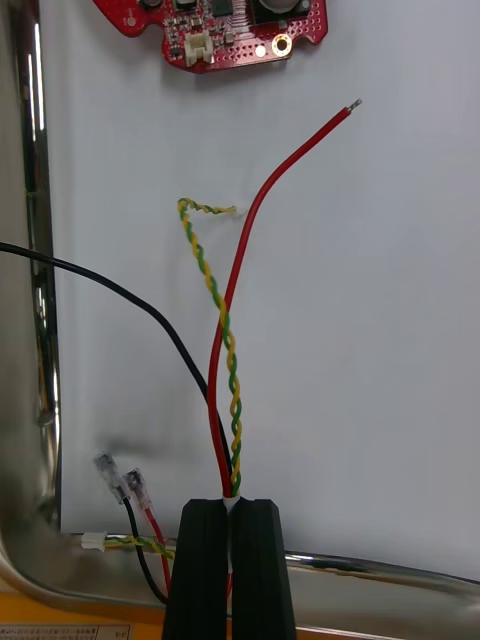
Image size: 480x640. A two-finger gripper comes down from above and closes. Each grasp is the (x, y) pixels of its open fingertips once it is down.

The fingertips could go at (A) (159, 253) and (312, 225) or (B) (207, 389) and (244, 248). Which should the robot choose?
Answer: B

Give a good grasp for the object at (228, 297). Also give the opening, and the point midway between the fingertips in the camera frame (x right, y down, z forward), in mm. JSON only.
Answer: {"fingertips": [[186, 313], [247, 288]], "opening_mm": 25, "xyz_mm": [-6, -7, 146]}

